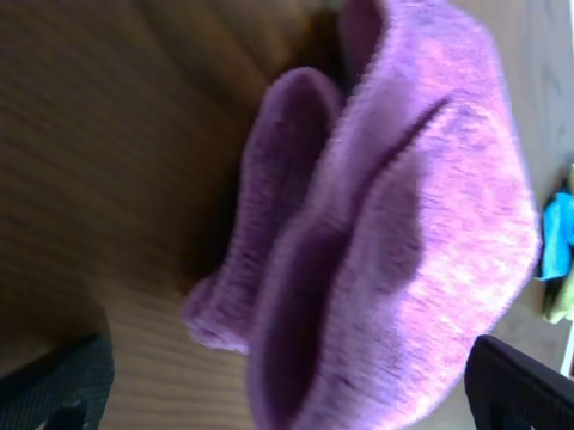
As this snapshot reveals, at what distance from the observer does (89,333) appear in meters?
0.10

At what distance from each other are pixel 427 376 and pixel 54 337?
112 mm

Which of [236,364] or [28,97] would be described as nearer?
[28,97]

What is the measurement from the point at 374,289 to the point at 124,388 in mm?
74

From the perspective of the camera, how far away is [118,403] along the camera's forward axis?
10.6 cm

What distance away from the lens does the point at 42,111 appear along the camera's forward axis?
0.08m

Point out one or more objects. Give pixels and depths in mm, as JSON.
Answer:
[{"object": "cloth", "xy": [402, 204], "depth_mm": 101}]

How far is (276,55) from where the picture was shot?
12.5 centimetres

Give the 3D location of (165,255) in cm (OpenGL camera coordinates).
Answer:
(-3.4, -1.1, -10.9)

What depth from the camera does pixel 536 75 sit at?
0.35 meters

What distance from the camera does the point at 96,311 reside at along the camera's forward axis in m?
0.10

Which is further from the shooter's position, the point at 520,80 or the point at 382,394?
the point at 520,80

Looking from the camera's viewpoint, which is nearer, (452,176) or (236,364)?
(452,176)

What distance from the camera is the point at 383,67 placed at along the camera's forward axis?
0.303ft

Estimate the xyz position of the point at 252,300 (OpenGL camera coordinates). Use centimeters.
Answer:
(-0.9, -2.3, -10.6)

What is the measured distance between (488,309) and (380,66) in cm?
11.1

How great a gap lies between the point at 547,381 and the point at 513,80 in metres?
0.30

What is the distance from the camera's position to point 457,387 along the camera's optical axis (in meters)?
0.34
